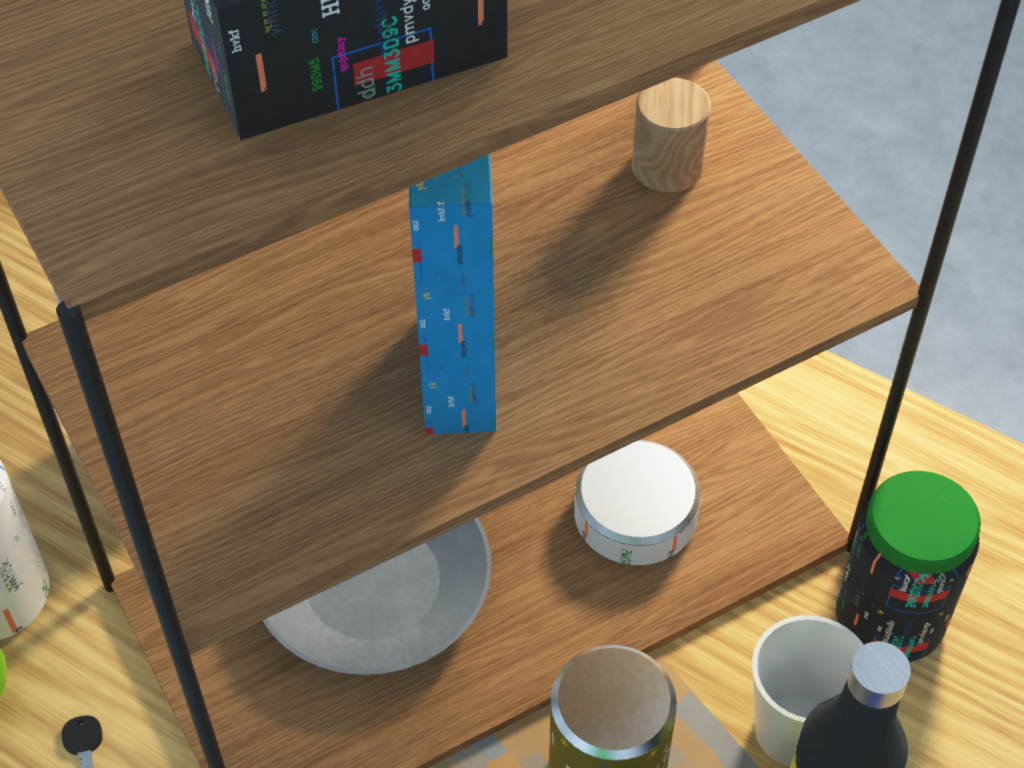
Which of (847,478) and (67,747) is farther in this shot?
(847,478)

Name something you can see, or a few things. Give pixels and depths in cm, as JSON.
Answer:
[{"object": "jar", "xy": [909, 562], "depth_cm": 108.9}, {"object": "cup", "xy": [797, 677], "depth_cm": 115.7}]

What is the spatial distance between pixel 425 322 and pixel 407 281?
14.5cm

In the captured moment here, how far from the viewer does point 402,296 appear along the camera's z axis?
1.016 metres

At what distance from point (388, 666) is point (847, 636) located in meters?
0.290

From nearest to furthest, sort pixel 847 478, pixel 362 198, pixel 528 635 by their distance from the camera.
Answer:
pixel 362 198 < pixel 528 635 < pixel 847 478

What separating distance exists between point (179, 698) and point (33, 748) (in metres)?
0.097

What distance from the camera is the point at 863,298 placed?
39.92 inches

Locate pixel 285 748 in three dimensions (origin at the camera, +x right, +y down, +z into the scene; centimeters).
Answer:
(-14.4, 23.2, 114.4)

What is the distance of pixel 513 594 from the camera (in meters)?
1.209

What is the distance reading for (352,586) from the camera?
1209 mm

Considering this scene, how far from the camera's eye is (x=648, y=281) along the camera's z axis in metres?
1.022

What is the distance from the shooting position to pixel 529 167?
3.522 feet

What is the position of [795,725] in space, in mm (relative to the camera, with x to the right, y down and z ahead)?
(170, 205, 1080)

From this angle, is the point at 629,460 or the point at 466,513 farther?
the point at 629,460

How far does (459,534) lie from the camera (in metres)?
1.219

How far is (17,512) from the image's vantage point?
1.141 meters

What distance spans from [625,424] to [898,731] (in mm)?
226
